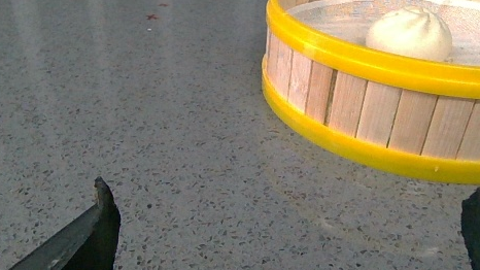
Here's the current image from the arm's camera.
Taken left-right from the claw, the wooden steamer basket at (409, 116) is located 0.07 m right.
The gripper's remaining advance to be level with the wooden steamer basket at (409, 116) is 0.11 m.
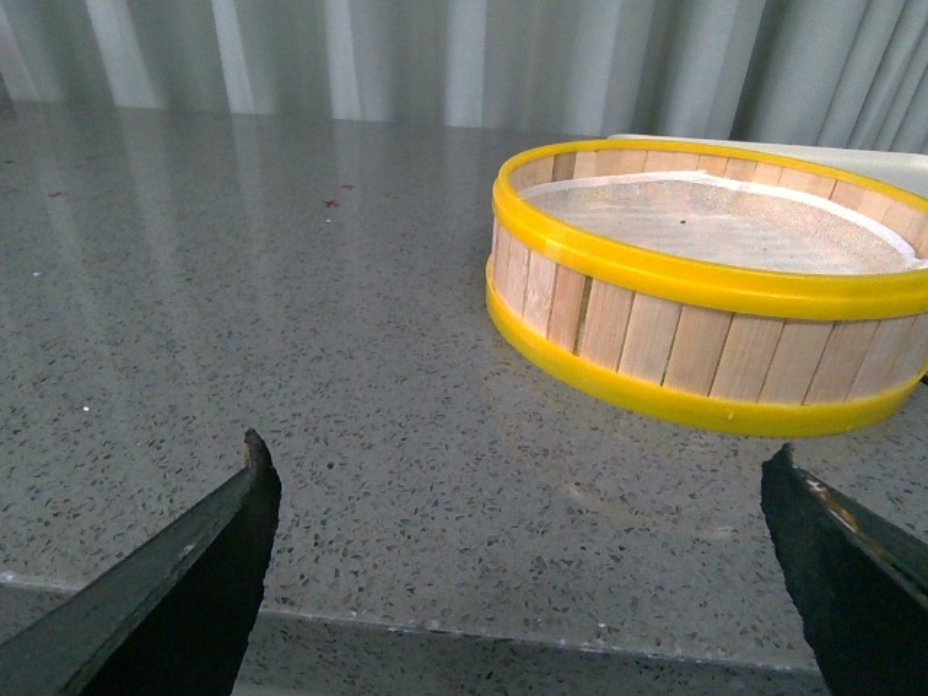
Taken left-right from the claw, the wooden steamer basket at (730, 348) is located 0.09 m right.
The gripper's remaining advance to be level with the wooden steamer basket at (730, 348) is 0.11 m.
